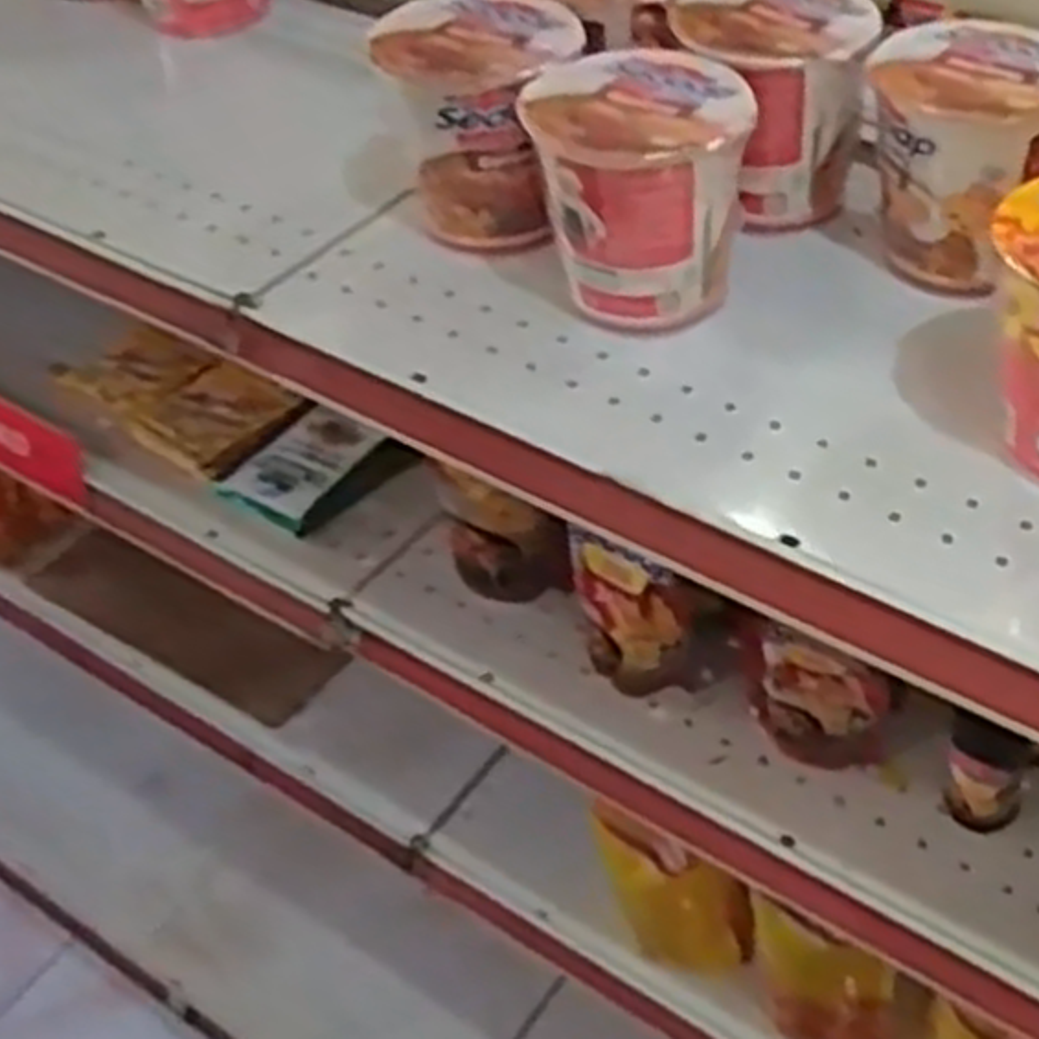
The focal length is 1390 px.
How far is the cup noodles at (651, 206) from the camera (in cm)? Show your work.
Endpoints: (637, 48), (637, 331)
True size ≈ 14.3 cm
Apparent size = 331 − 48 = 283 px
Depth = focal length × true size ÷ apparent size = 1390 × 14.3 ÷ 283 = 70.2 cm
